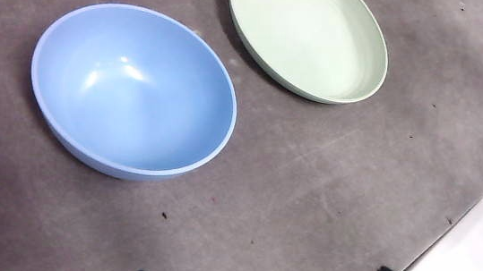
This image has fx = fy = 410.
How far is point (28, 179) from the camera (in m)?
0.276
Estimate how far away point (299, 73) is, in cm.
43.3
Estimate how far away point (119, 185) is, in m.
0.304
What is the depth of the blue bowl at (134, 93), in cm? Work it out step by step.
True span ~ 13.6 cm
Edge pixels: (91, 6), (176, 175)
Span in pixels = sqrt((176 - 91)**2 + (175 - 6)**2) = 189 px
Distance from the camera = focal length * true span / span in pixels = 410 * 13.6 / 189 = 29.5 cm
